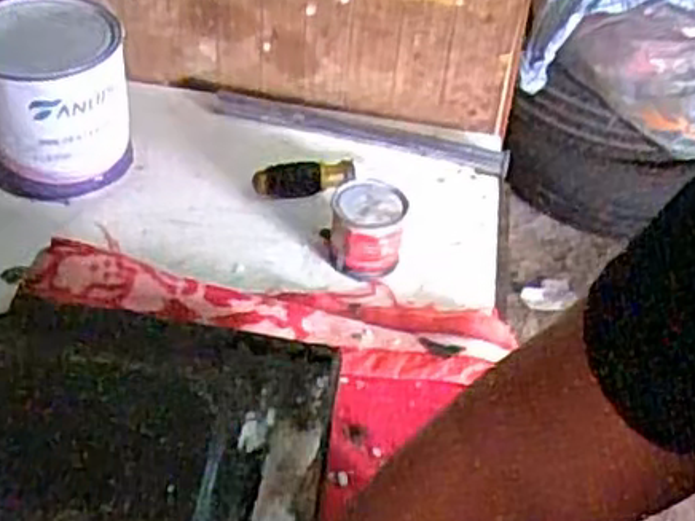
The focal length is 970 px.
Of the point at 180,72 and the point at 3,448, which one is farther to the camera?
the point at 180,72

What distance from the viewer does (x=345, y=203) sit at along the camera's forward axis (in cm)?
90.3

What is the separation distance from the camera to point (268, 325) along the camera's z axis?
2.725 feet

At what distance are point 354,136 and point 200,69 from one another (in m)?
0.19

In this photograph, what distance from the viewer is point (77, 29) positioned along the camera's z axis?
926mm

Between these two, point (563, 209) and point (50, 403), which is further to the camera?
point (563, 209)

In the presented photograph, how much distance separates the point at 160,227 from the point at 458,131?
1.199ft

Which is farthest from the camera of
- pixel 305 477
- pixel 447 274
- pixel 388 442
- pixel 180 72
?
pixel 180 72

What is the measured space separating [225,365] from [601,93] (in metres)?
1.17

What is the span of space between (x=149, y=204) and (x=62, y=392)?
281 millimetres

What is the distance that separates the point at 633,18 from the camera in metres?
1.63

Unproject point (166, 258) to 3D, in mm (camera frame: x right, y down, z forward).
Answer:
(-171, -2, 928)

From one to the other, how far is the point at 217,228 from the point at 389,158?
213mm

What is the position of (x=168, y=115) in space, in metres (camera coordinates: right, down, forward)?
(-0.195, -0.158, 1.061)

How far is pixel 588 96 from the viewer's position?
67.87 inches

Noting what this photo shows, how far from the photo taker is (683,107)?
1.69m

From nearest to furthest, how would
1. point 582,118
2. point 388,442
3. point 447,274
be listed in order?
point 388,442 < point 447,274 < point 582,118

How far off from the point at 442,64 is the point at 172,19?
0.970 ft

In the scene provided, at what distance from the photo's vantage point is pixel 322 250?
3.127ft

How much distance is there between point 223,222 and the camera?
96.3 centimetres

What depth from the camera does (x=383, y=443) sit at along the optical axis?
784 millimetres

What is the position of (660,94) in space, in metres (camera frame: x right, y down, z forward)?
(0.550, -0.291, 1.690)

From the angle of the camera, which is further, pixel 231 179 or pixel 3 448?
pixel 231 179
